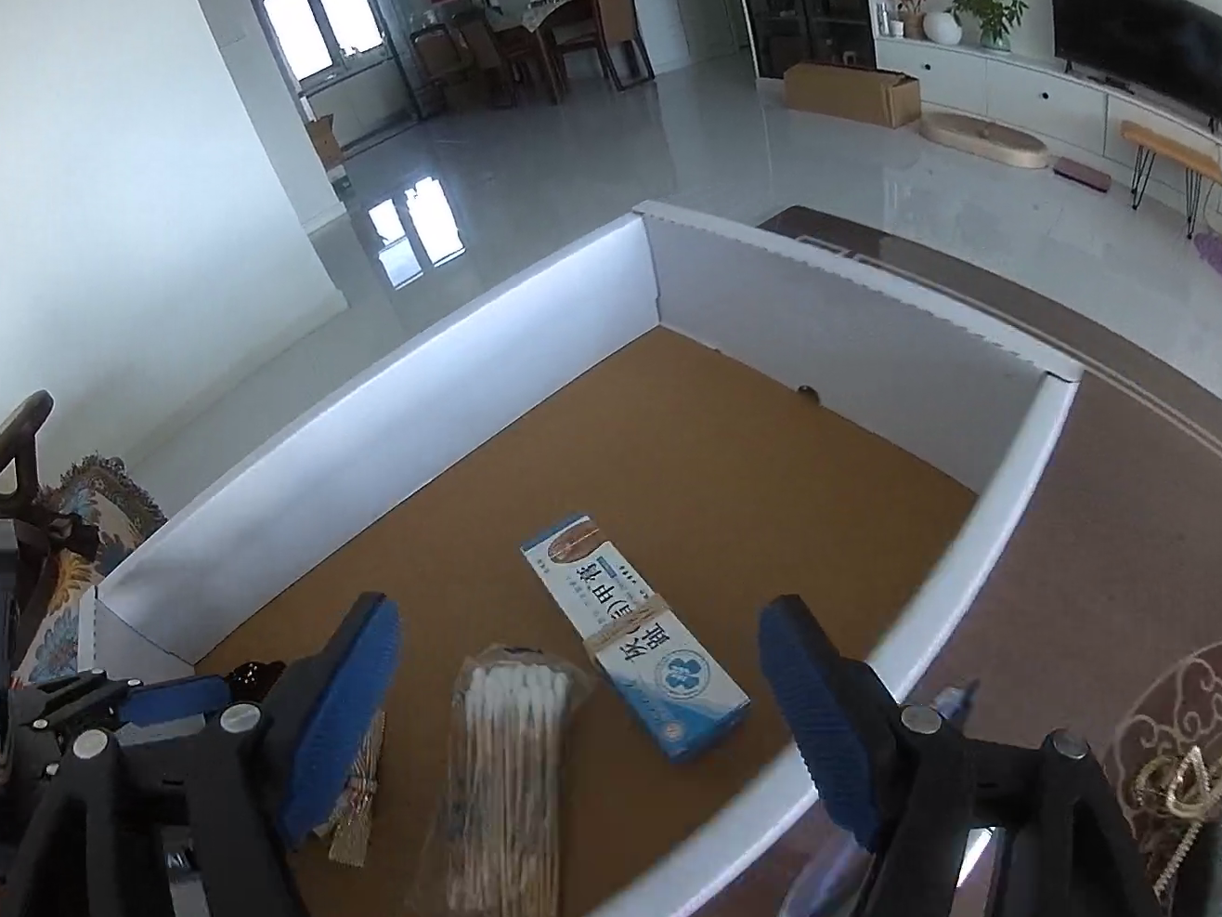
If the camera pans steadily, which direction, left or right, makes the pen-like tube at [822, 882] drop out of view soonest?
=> left
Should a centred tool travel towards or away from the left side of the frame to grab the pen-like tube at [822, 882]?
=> away from
